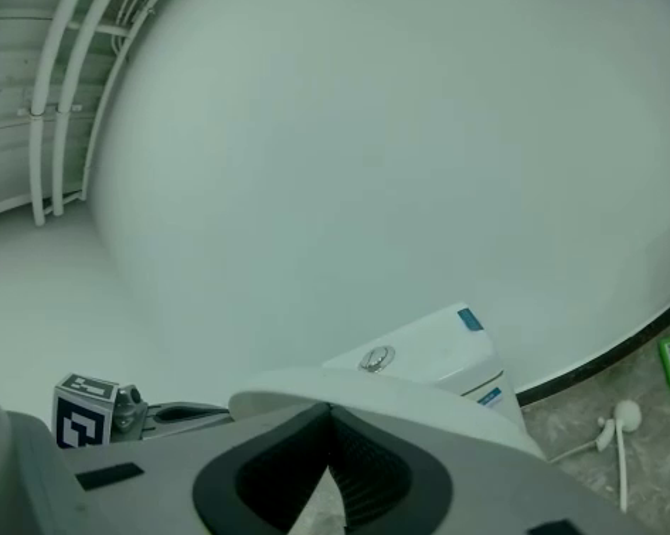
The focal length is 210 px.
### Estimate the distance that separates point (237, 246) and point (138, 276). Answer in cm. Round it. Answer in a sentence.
The distance separating point (237, 246) and point (138, 276) is roughly 68cm.

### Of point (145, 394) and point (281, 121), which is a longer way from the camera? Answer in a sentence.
Of point (145, 394) and point (281, 121), the one farther from the camera is point (145, 394).

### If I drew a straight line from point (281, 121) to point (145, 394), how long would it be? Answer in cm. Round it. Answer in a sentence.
The Euclidean distance from point (281, 121) to point (145, 394) measures 173cm.

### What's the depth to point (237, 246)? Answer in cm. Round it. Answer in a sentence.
Point (237, 246) sits 69cm from the camera.

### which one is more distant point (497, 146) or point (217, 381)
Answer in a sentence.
Of point (497, 146) and point (217, 381), the camera is farther from point (217, 381).

